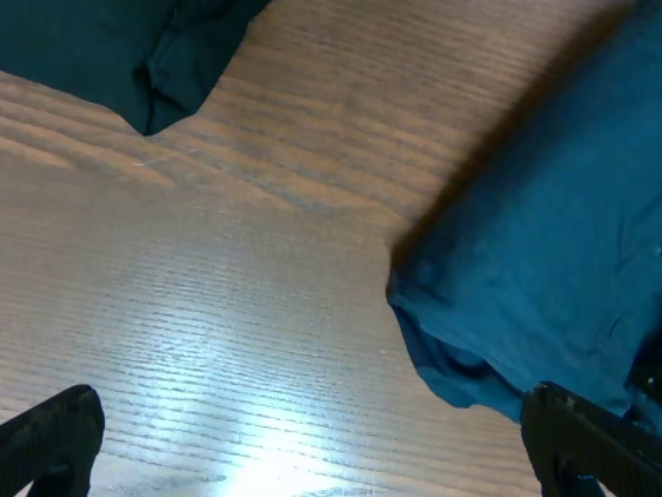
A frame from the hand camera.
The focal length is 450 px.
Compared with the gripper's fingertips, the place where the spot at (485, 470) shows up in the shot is lower.
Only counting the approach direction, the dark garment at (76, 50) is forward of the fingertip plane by 6.6 inches.
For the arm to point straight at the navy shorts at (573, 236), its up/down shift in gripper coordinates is 1.8 inches down.
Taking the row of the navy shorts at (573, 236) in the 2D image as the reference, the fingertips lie below it.
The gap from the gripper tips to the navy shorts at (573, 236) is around 10.0 inches.
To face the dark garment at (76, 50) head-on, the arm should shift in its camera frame up.
